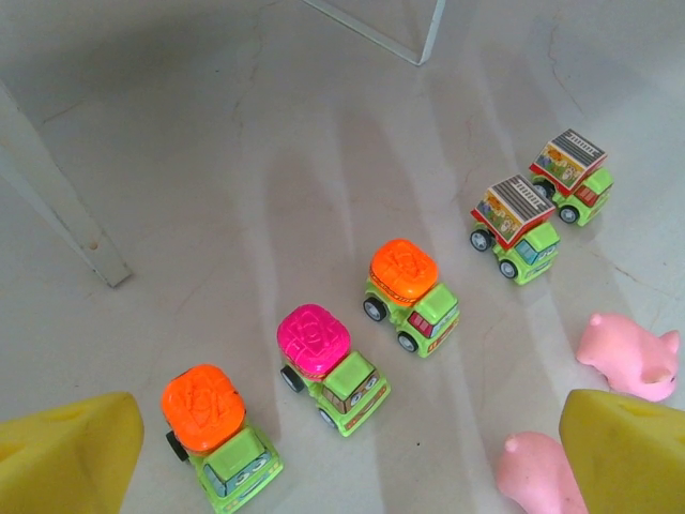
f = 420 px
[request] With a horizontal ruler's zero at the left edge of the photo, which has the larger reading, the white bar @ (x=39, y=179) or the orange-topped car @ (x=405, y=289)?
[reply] the orange-topped car
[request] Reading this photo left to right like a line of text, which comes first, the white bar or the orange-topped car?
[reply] the white bar
